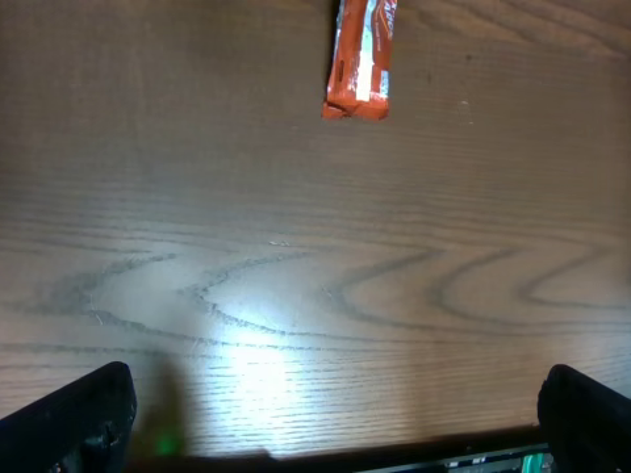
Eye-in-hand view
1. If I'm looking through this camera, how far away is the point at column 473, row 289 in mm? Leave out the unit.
398
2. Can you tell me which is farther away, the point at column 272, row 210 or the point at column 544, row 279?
point at column 544, row 279
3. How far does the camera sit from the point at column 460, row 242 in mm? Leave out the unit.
383
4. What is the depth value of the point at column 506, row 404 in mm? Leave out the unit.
438
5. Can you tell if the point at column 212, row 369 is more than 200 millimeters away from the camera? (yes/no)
Yes
